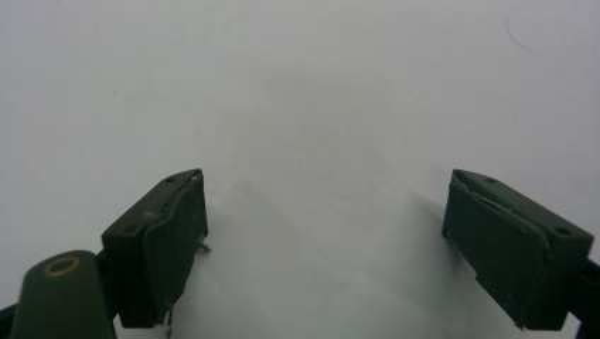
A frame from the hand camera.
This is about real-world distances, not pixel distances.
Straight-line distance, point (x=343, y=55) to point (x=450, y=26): 6 centimeters.
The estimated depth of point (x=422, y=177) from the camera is 12 centimeters.
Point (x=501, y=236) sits 7 centimeters from the camera.
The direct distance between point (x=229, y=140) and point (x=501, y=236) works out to 9 centimeters.
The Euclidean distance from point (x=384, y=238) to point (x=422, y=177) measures 3 centimeters.
